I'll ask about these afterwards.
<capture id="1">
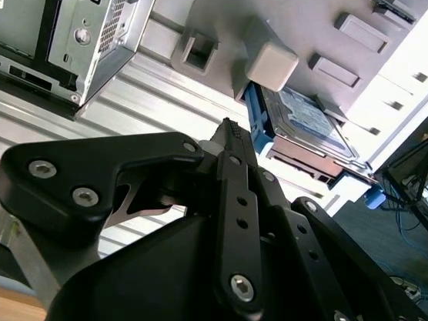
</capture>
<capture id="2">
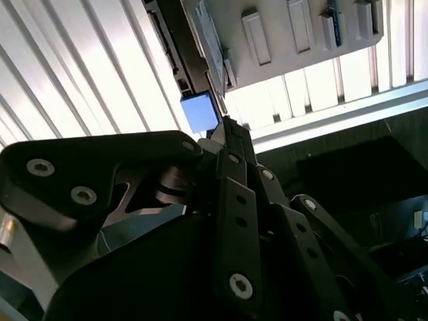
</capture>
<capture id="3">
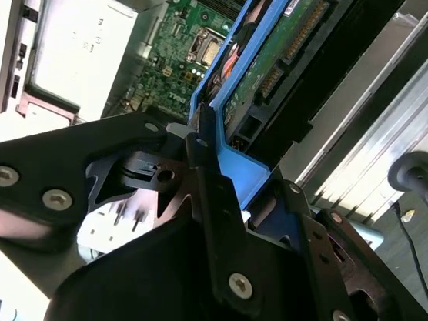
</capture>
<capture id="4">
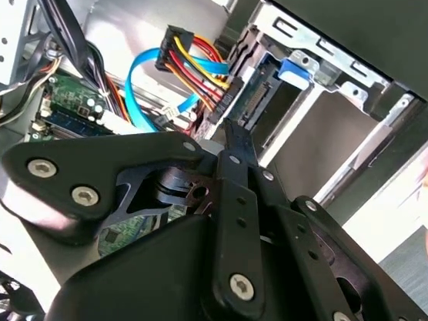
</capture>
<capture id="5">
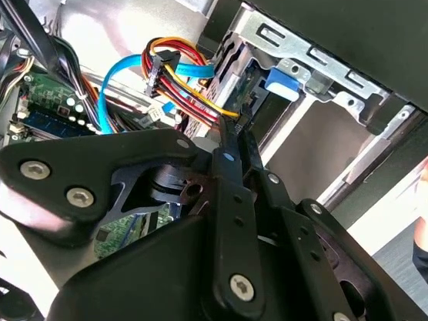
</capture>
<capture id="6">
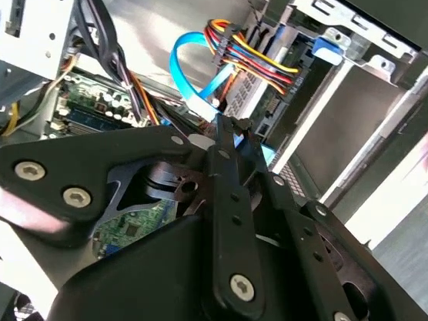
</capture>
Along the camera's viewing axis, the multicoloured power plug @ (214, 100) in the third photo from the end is 0.15 m out.
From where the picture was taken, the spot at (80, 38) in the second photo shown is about 0.33 m away.
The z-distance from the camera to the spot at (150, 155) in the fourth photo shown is 0.10 m.
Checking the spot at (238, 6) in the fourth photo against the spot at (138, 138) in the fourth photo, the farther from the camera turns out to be the spot at (238, 6) in the fourth photo.
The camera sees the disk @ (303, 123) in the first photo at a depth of 0.27 m.
